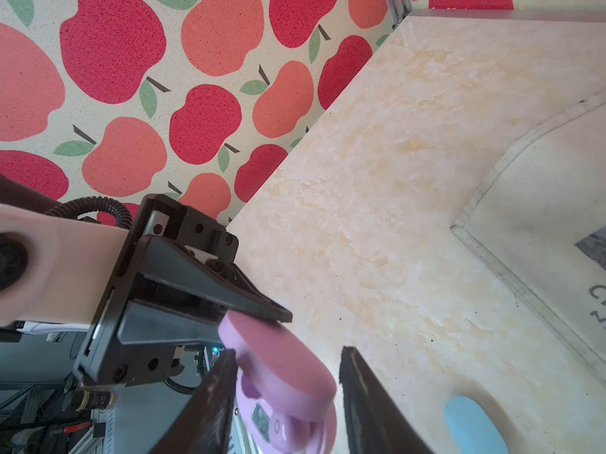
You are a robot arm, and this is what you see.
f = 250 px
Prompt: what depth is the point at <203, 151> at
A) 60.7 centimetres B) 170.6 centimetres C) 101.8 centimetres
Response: A

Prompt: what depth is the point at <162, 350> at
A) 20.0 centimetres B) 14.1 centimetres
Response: B

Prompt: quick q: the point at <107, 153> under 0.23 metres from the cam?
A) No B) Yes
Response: A

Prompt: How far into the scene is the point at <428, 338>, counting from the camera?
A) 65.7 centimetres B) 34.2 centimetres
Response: B

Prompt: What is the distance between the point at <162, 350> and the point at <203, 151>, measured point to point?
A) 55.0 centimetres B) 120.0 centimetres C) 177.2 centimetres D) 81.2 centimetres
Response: A

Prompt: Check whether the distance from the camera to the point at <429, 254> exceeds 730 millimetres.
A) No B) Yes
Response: A

